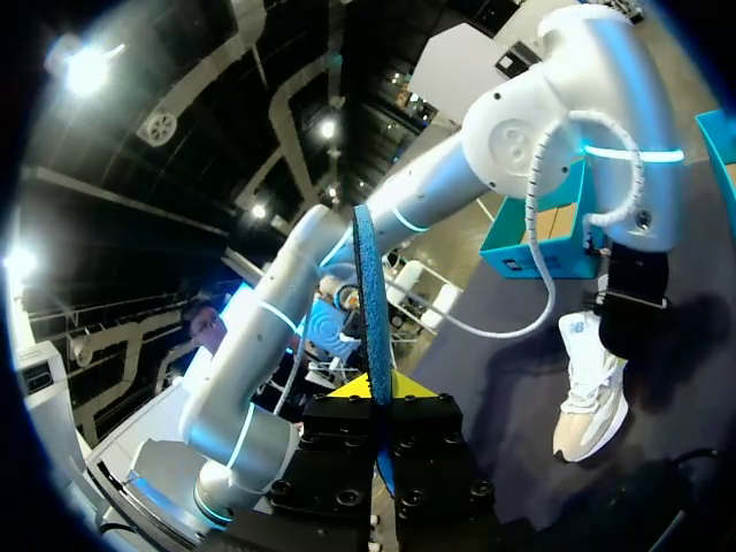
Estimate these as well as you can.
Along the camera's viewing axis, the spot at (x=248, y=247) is 264.2 inches out.
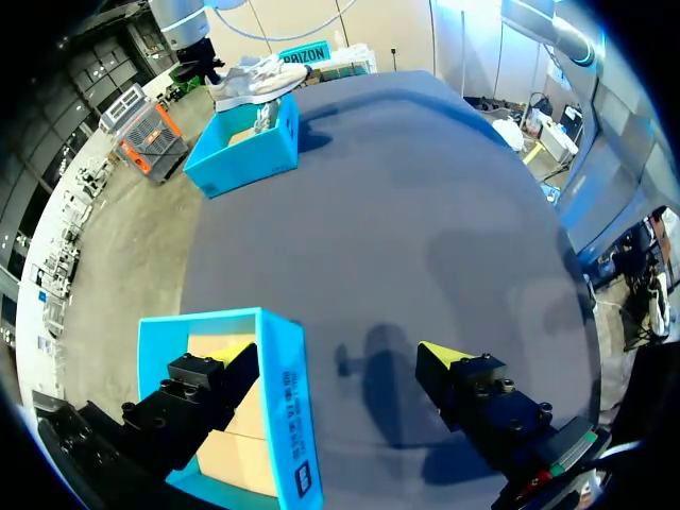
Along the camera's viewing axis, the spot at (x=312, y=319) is 15.1 inches out.
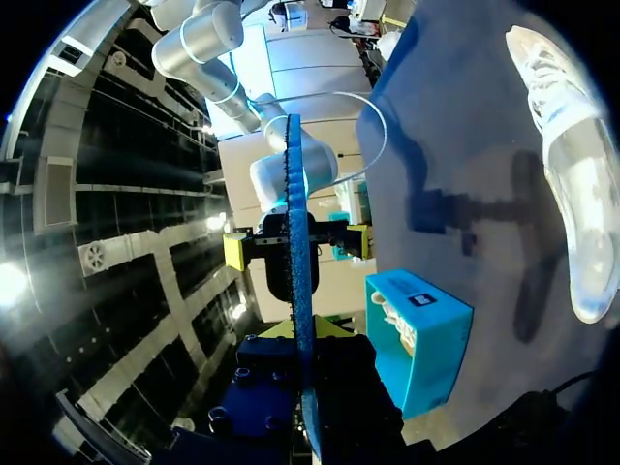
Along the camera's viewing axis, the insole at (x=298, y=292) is 3.0 inches out.
